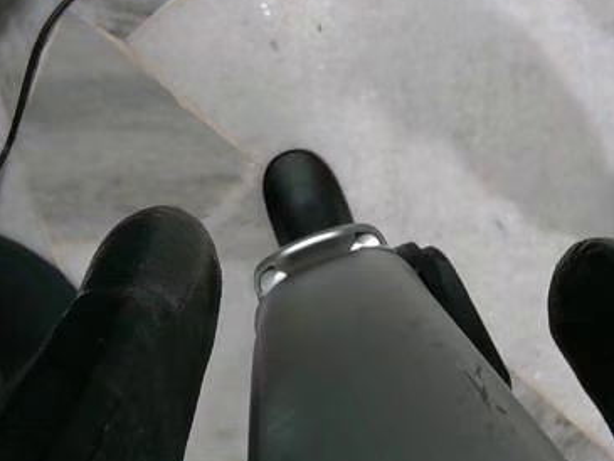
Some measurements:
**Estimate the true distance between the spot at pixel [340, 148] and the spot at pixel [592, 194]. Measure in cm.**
23.5 centimeters

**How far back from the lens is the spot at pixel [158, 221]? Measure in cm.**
10.0 centimeters

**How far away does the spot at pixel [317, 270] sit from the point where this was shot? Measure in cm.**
29.6 centimeters

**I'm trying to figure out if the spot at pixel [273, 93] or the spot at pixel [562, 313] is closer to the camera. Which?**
the spot at pixel [562, 313]

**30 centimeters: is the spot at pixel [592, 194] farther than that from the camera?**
yep

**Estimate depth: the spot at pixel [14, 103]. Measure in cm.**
59.8 centimeters

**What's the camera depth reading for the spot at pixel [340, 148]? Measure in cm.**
60.4 centimeters

